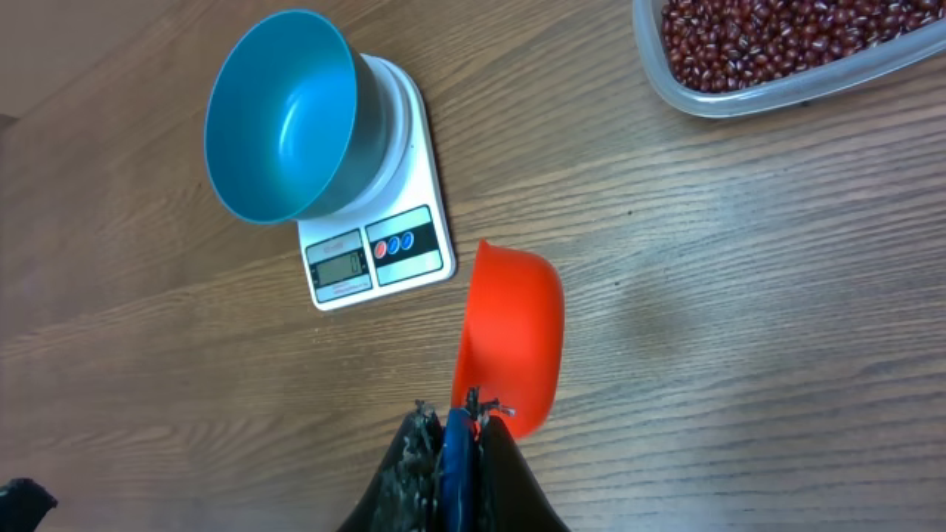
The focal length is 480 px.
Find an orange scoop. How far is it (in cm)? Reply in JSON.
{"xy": [513, 324], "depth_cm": 13.3}
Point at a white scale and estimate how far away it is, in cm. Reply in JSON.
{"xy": [376, 246], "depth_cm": 41.8}
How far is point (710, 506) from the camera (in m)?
0.305
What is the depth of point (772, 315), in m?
0.297
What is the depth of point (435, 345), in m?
0.406
